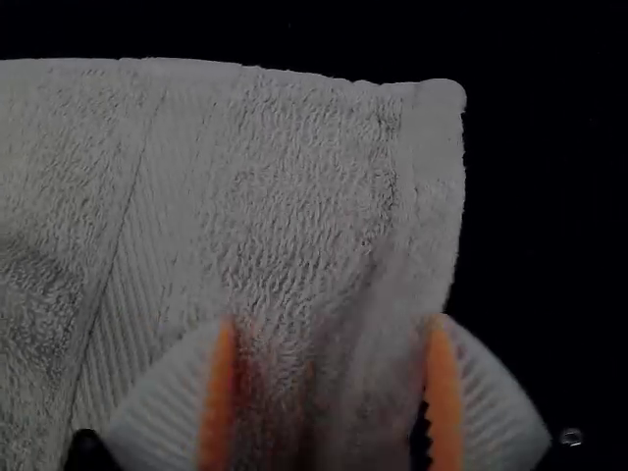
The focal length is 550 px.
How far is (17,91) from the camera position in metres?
0.153

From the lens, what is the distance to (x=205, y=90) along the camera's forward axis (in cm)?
14.5

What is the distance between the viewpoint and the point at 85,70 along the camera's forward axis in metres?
0.153

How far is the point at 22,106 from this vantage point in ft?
0.494

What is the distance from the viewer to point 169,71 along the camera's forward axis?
0.150 meters
